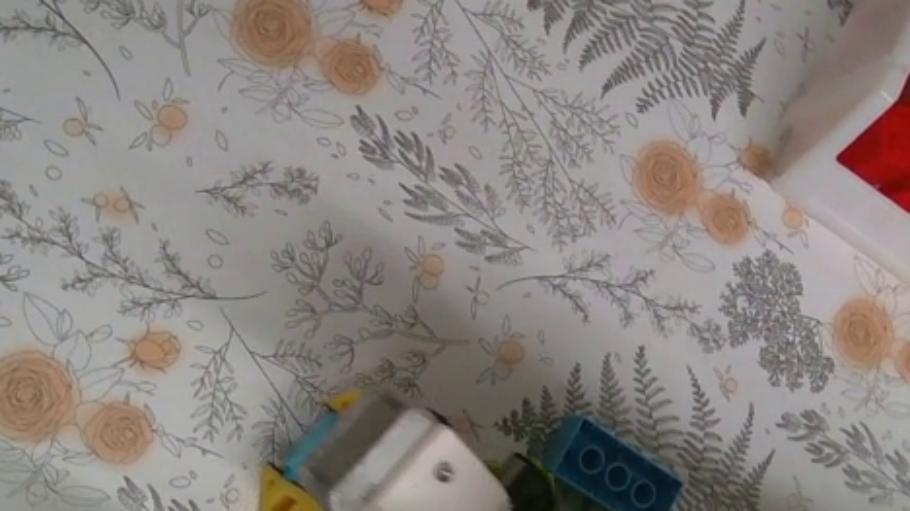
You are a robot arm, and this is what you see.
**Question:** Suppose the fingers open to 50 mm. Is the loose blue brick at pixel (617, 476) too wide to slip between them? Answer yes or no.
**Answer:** no

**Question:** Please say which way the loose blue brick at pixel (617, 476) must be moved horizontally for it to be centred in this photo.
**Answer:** left

